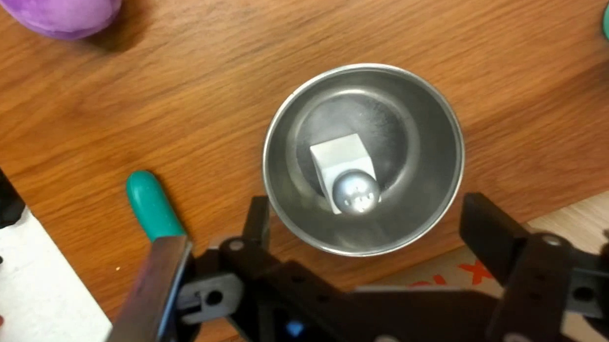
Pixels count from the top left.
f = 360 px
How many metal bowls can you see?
one
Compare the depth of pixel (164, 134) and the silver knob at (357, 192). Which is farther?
pixel (164, 134)
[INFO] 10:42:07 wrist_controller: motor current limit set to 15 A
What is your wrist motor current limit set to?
The motor current limit is set to 15 A.
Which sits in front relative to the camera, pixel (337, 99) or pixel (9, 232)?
pixel (337, 99)
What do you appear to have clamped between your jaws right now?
nothing, it seems
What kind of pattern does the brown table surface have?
wood grain
